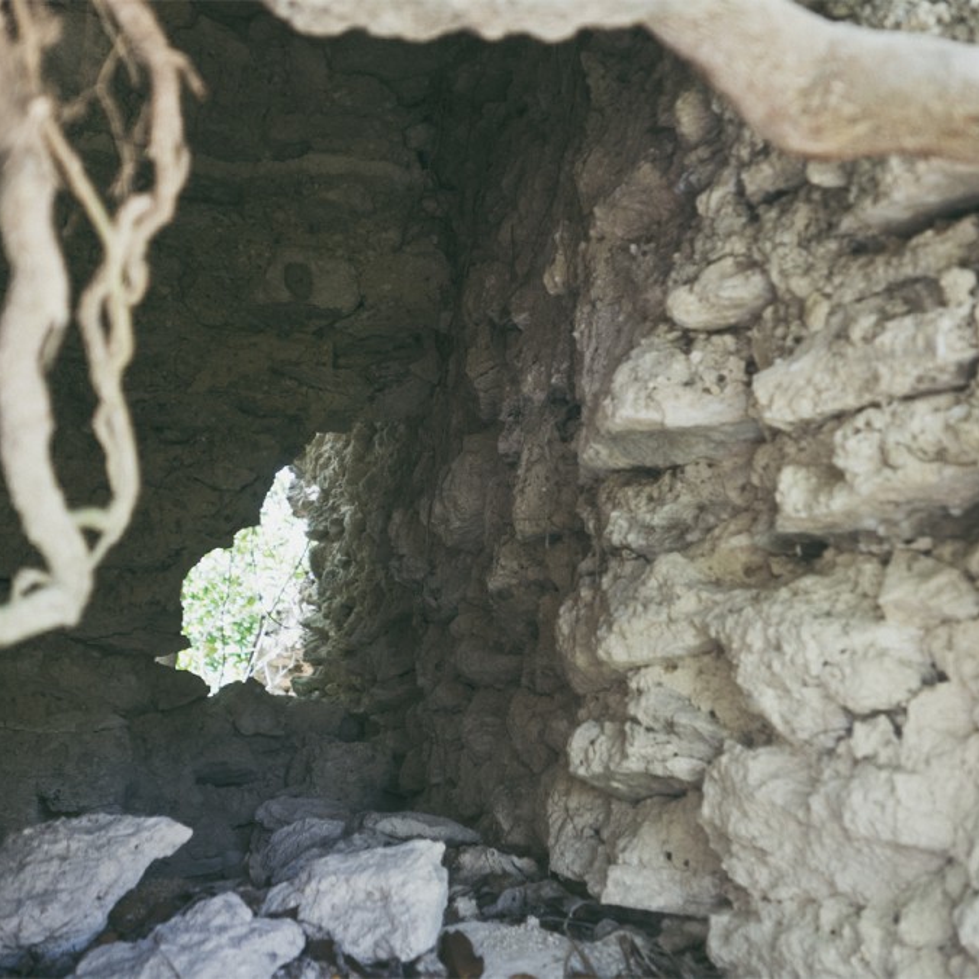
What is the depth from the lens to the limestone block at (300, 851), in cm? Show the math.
Edges: (250, 879), (342, 820)
True span across the view ≈ 33.9 cm
Span in the image = sqrt((342 - 250)^2 + (879 - 820)^2) = 109 px
Focal length ≈ 1270 px
Depth = focal length * true span / span in the image = 1270 * 33.9 / 109 = 395.0 cm
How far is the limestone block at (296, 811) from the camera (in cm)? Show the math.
Edges: (253, 819), (345, 807)
True span across the view ≈ 33.6 cm
Span in the image = sqrt((345 - 253)^2 + (819 - 807)^2) = 93 px
Depth = focal length * true span / span in the image = 1270 * 33.6 / 93 = 458.8 cm
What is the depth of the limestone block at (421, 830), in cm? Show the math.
Edges: (361, 825), (480, 835)
True span across the view ≈ 36.8 cm
Span in the image = sqrt((480 - 361)^2 + (835 - 825)^2) = 119 px
Depth = focal length * true span / span in the image = 1270 * 36.8 / 119 = 392.7 cm
